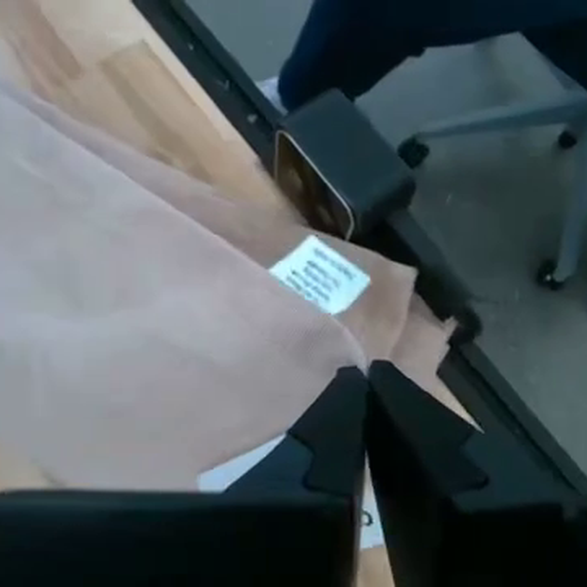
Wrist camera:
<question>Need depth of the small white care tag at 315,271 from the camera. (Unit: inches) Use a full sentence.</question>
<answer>The z-distance from the camera to the small white care tag at 315,271 is 8 in.</answer>
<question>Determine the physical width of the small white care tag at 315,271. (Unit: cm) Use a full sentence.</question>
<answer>The width across the small white care tag at 315,271 works out to 2 cm.</answer>
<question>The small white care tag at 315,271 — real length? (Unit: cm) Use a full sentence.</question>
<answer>The maximum extent of the small white care tag at 315,271 is roughly 3 cm.</answer>
